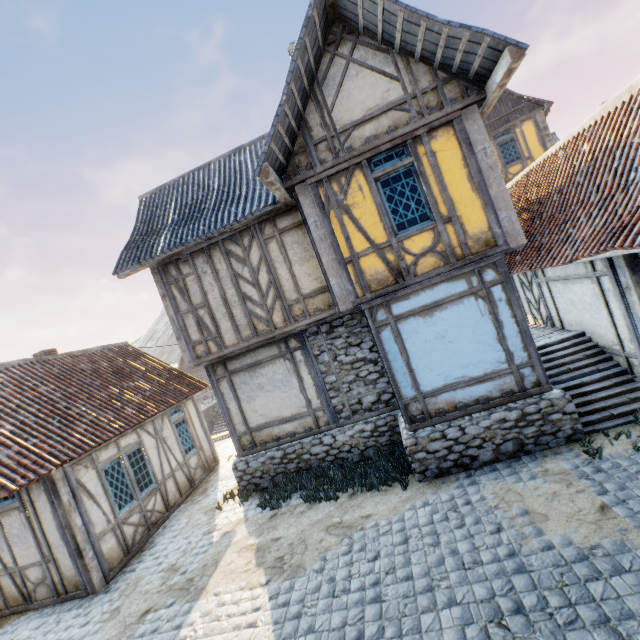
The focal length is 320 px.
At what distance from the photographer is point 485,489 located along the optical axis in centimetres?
592

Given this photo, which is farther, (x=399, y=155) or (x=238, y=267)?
(x=238, y=267)

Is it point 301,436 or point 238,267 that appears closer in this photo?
point 238,267

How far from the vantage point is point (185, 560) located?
719 centimetres

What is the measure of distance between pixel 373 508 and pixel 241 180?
9.01 metres

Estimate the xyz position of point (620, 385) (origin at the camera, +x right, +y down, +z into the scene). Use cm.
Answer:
(639, 139, 681)

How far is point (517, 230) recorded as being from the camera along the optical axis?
6.52 meters

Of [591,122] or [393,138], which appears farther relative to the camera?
[591,122]

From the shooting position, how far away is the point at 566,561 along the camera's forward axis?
13.5ft

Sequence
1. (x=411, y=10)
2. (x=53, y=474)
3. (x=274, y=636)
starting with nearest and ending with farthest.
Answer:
1. (x=274, y=636)
2. (x=411, y=10)
3. (x=53, y=474)

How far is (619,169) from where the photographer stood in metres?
6.41

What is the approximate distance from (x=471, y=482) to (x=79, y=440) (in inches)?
364

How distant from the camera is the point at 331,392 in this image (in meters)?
8.87

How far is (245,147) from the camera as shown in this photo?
1020 cm

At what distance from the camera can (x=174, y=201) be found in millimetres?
9844

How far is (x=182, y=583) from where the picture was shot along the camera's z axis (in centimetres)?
646

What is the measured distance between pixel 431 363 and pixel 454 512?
276 cm

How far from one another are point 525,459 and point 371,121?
7.59 metres

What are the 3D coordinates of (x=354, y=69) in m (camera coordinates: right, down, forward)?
(0.73, -5.30, 6.77)

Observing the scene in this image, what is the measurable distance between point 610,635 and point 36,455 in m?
10.1

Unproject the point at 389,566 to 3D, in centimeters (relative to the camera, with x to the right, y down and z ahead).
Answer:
(109, 388, 504)

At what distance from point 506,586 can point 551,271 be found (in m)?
7.30

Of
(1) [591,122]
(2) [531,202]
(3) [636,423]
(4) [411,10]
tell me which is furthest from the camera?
(2) [531,202]
